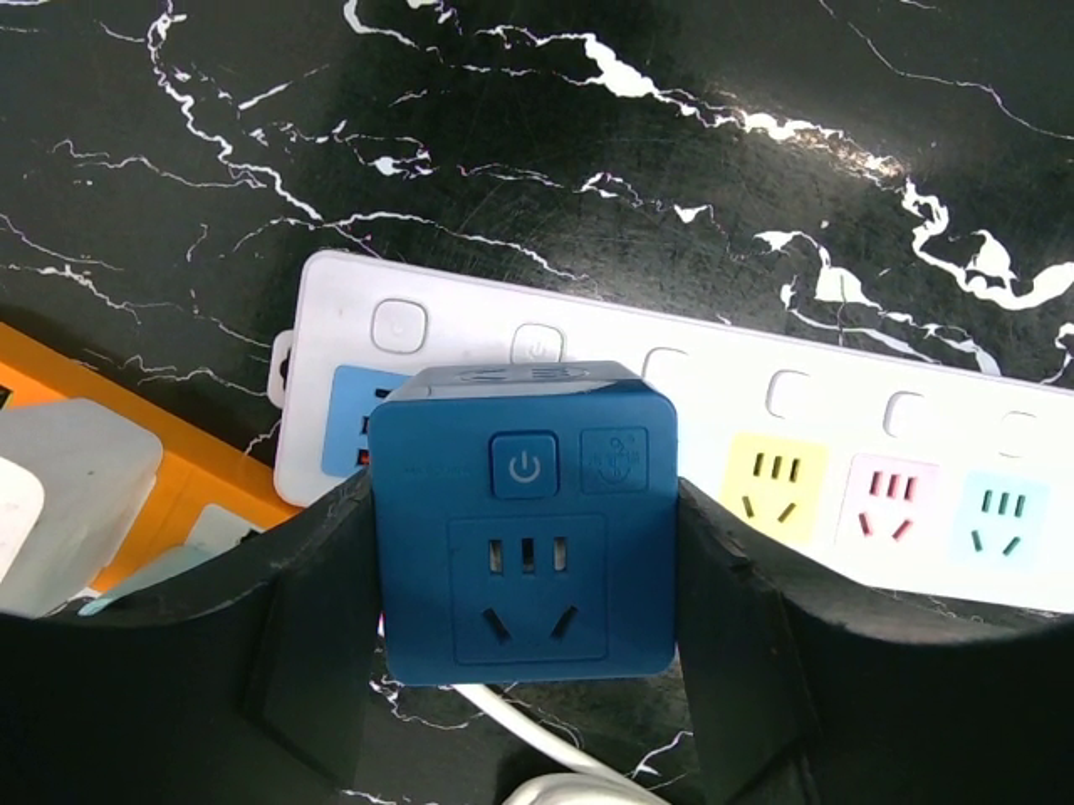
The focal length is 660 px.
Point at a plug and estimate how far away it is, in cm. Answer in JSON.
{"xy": [524, 520], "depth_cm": 12.6}
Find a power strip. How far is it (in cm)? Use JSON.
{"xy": [839, 436], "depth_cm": 21.4}
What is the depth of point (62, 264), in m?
0.211
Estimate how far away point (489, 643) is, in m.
0.129
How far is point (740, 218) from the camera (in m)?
0.232
